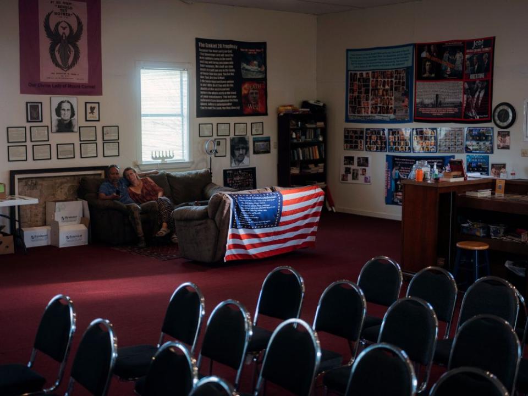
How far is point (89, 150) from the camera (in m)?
10.60
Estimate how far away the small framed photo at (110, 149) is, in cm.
1084.4
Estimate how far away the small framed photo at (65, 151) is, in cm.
1035.2
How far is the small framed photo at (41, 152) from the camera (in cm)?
1012.5
